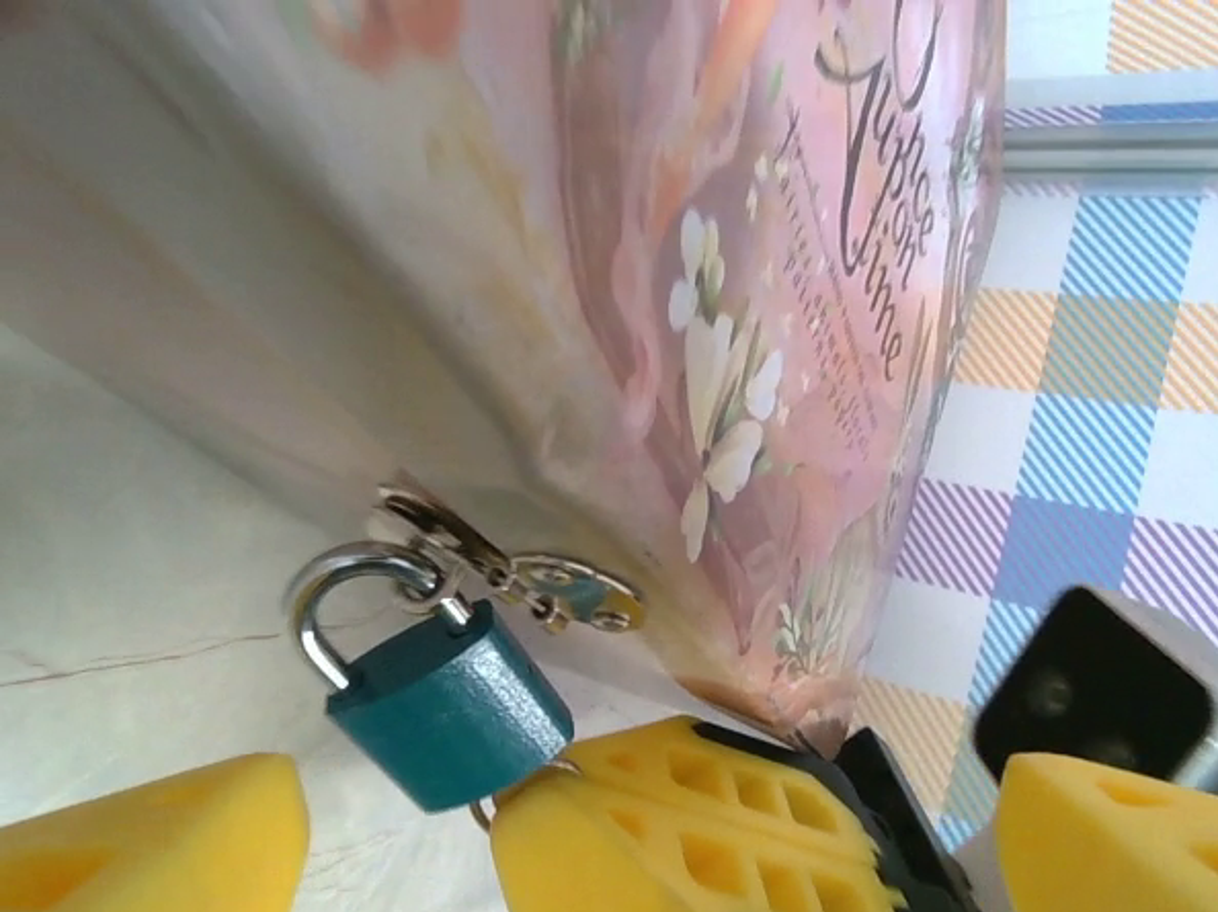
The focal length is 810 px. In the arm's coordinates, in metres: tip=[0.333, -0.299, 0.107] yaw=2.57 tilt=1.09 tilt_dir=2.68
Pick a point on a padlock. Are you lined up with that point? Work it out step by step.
Padlock: pixel (448, 697)
Spot straight below the gripper: (461, 731)
Offset right in the picture: about -0.002 m
Offset up in the picture: about 0.006 m
Picture right, in the arm's axes = (cos(yaw), sin(yaw)) = (cos(2.57), sin(2.57)) = (-0.841, 0.541)
Picture up, in the arm's axes = (-sin(yaw), cos(yaw)) = (-0.541, -0.841)
Move = offset right * picture right + offset up * picture up = -0.002 * (-0.841, 0.541) + 0.006 * (-0.541, -0.841) = (-0.002, -0.006) m
Target = tip + move = (0.333, -0.299) + (-0.002, -0.006) = (0.331, -0.305) m
Distance to move = sqrt((-0.002)^2 + (-0.006)^2) = 0.006 m
Lined up (within 0.02 m)? 0.006 < 0.02, so yes
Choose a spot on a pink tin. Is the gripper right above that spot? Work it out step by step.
Pink tin: pixel (819, 308)
Spot straight below the gripper: (461, 731)
Offset right in the picture: about 0.043 m
Offset up in the picture: about 0.051 m
Picture right, in the arm's axes = (cos(yaw), sin(yaw)) = (cos(2.57), sin(2.57)) = (-0.841, 0.541)
Picture up, in the arm's axes = (-sin(yaw), cos(yaw)) = (-0.541, -0.841)
Move = offset right * picture right + offset up * picture up = 0.043 * (-0.841, 0.541) + 0.051 * (-0.541, -0.841) = (-0.064, -0.020) m
Target = tip + move = (0.333, -0.299) + (-0.064, -0.020) = (0.269, -0.319) m
Distance to move = sqrt((-0.064)^2 + (-0.020)^2) = 0.067 m
Lined up (within 0.02 m)? 0.067 >= 0.02, so no
